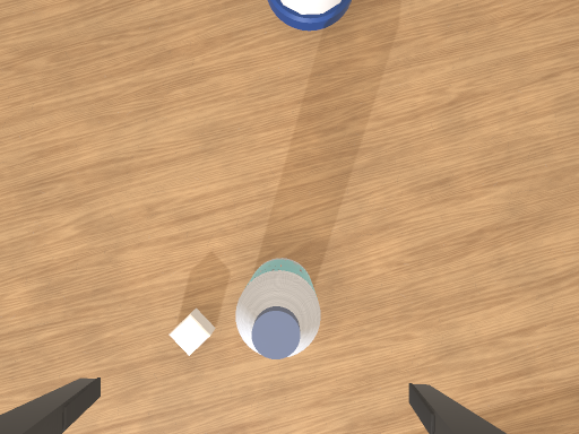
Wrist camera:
Q1. Not the pixel distance, the real one: how far is pixel [91, 86] from the block near [192, 331]?
A1. 26.6 cm.

Q2. Which has the lower depth value, the bottle near [277, 320] or the block near [192, 331]?
A2. The bottle.

Q3. Pixel [342, 423] is how far from the camera?
A3. 41.9 cm.

